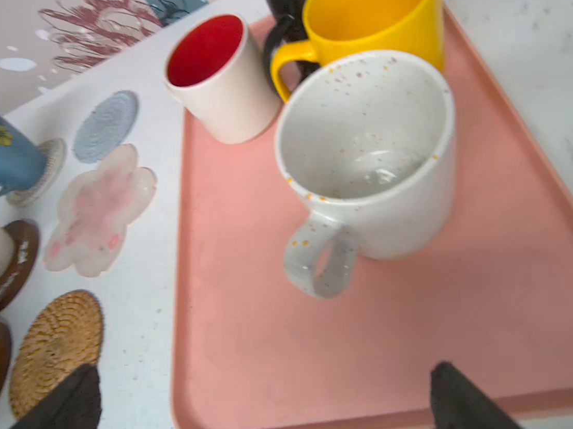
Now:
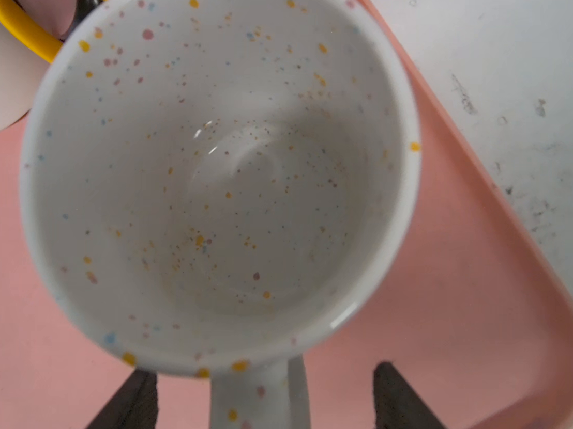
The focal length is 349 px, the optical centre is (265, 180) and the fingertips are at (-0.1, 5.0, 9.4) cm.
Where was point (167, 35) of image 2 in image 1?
[366, 78]
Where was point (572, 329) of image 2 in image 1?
out of view
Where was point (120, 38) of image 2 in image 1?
[345, 72]
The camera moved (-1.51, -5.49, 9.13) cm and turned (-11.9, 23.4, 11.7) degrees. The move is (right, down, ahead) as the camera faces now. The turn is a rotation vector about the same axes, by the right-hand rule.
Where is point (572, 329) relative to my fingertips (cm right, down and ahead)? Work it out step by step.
Match in image 1: out of view, so can't triangulate
Depth by eye ≈ 13.0 cm
Right of the camera ≈ 11.5 cm
Down from the camera ≈ 5.2 cm
From the fingertips = (right, down, depth) - fingertips = (11.5, 5.2, 13.0) - (-0.1, 5.0, 9.4) = (11.6, 0.2, 3.6) cm
Is that point where the fingertips would close? no
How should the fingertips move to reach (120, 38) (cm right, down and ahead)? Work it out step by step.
Match in image 1: (345, 72)
Lens distortion: small, but non-square pixels can throw off triangulation
Depth by eye ≈ 9.5 cm
Right of the camera ≈ -3.9 cm
Down from the camera ≈ -3.6 cm
From the fingertips = (right, down, depth) - fingertips = (-3.9, -3.6, 9.5) - (-0.1, 5.0, 9.4) = (-3.8, -8.6, 0.1) cm
Is that point where the fingertips would close? no
